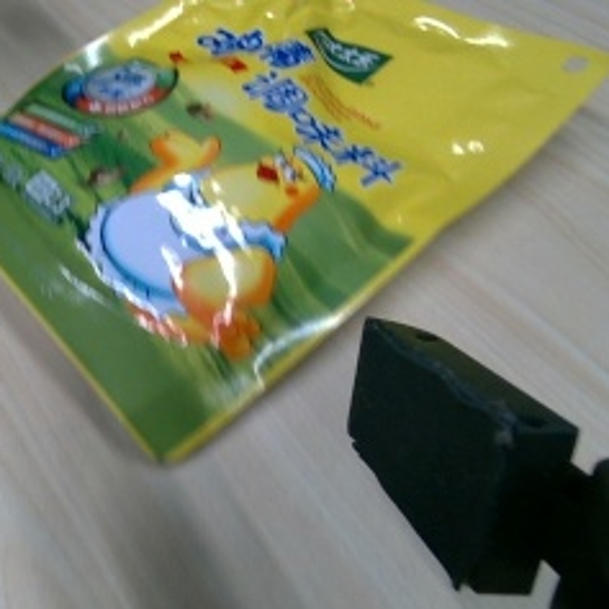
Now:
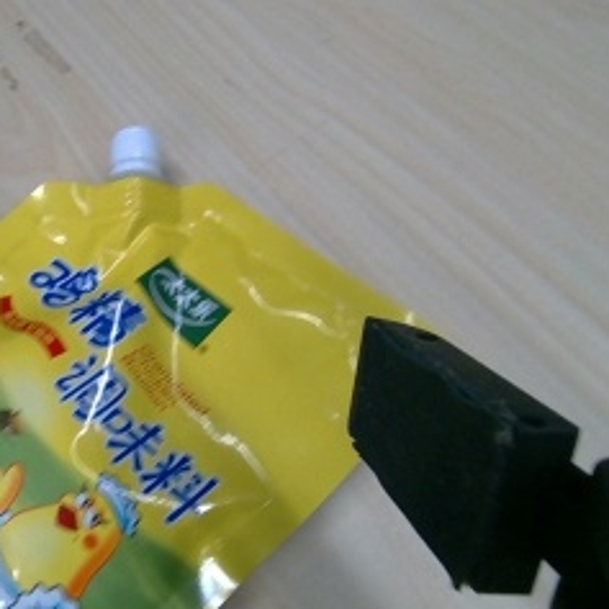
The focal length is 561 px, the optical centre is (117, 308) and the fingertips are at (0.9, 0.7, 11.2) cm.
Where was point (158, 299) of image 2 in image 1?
[322, 50]
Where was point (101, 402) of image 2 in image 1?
[286, 101]
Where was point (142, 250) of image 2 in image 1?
[300, 22]
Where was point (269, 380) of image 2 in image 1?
[436, 104]
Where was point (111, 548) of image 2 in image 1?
[313, 197]
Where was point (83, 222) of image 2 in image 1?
[241, 7]
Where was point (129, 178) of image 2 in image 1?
out of view
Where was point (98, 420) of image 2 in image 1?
[286, 112]
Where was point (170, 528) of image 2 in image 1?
[365, 190]
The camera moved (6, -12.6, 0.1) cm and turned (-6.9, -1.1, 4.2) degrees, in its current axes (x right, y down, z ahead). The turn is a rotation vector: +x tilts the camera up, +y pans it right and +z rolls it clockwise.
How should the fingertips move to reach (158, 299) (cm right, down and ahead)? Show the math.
Same point in image 1: (322, 50)
Lens distortion: small
Without the rotation = (322, 50) rotated by (6.9, 1.1, -4.2) degrees = (325, -56)
Disparity in y = -56 - 299 = -355 px
Pixels from centre = -56 - 308 = -364 px
Depth = (focal length · move down - pixels from centre · move ahead) / disparity = (561 · (-12.6) - (-364) · 0.1) / (-355) = (-7068.6 - (-36.4)) / (-355) = -7032.2 / (-355) = 19.8 cm
Right of the camera = (x - centre x) · depth / focal length = (158 - 117) · 19.8 / 561 = 1.4 cm
Down from the camera = (y - centre y) · depth / focal length = (299 - 308) · 19.8 / 561 = -0.3 cm
From the fingertips = (right, down, depth) - fingertips = (1.4, -0.3, 19.8) - (0.9, 0.7, 11.2) = (0.5, -1.0, 8.6) cm
If I closed now, would that point be between the fingertips? no
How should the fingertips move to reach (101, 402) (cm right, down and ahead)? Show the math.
Same point in image 1: (286, 101)
Lens distortion: small
Without the rotation = (286, 101) rotated by (6.9, 1.1, -4.2) degrees = (288, 5)
Disparity in y = 5 - 402 = -397 px
Pixels from centre = 5 - 308 = -303 px
Depth = (focal length · move down - pixels from centre · move ahead) / disparity = (561 · (-12.6) - (-303) · 0.1) / (-397) = (-7068.6 - (-30.3)) / (-397) = -7038.3 / (-397) = 17.7 cm
Right of the camera = (x - centre x) · depth / focal length = (101 - 117) · 17.7 / 561 = -0.5 cm
Down from the camera = (y - centre y) · depth / focal length = (402 - 308) · 17.7 / 561 = 3.0 cm
From the fingertips = (right, down, depth) - fingertips = (-0.5, 3.0, 17.7) - (0.9, 0.7, 11.2) = (-1.4, 2.3, 6.5) cm
If I closed now, would that point be between the fingertips? no
